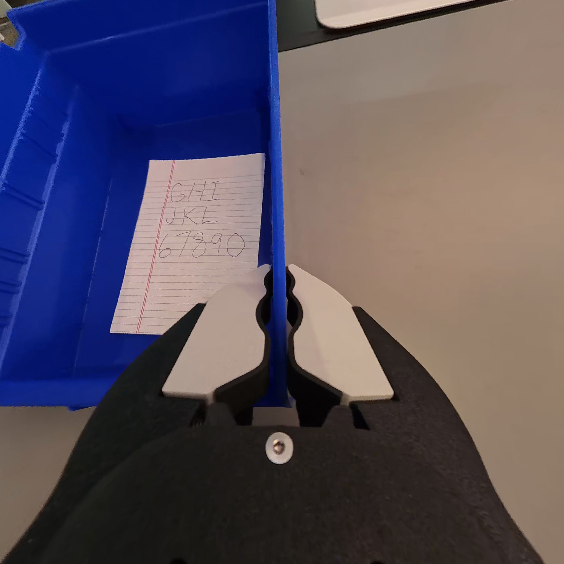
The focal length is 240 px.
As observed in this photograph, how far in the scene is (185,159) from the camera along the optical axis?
25.0cm

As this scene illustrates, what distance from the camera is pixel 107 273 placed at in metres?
0.225

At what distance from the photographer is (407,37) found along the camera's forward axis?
255mm

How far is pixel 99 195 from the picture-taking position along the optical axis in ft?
0.792

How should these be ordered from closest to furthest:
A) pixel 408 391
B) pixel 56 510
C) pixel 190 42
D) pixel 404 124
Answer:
pixel 56 510 < pixel 408 391 < pixel 190 42 < pixel 404 124

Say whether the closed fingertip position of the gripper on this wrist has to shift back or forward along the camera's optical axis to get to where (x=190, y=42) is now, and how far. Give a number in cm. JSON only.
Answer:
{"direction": "forward", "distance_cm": 5.5}

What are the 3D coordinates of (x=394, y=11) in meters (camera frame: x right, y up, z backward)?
(0.125, 0.299, -0.262)

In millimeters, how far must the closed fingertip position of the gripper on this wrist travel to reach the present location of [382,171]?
150

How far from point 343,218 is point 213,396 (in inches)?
7.27

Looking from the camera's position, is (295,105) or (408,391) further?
(295,105)

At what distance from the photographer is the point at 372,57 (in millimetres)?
255

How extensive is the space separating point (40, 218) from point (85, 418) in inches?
6.57

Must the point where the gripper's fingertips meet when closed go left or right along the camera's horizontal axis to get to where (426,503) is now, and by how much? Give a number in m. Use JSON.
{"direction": "right", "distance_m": 0.027}

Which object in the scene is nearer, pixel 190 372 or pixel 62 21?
pixel 190 372

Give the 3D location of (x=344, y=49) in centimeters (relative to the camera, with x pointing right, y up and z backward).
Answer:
(7.0, 26.0, -26.4)

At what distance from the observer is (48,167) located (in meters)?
0.201

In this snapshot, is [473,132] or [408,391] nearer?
[408,391]

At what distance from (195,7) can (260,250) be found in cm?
18.9

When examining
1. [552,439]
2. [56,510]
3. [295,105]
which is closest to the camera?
[56,510]

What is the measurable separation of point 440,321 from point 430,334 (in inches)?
0.51

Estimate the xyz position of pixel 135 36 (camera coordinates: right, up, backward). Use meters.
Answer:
(-0.121, 0.202, -0.195)

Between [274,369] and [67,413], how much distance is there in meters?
0.211

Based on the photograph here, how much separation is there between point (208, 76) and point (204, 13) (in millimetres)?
44

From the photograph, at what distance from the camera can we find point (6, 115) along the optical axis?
0.590ft

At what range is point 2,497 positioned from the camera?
18.6 centimetres

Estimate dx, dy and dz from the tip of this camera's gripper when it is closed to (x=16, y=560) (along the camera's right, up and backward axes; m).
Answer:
(-0.042, -0.053, 0.106)

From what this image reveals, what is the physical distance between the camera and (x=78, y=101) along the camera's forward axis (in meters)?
0.228
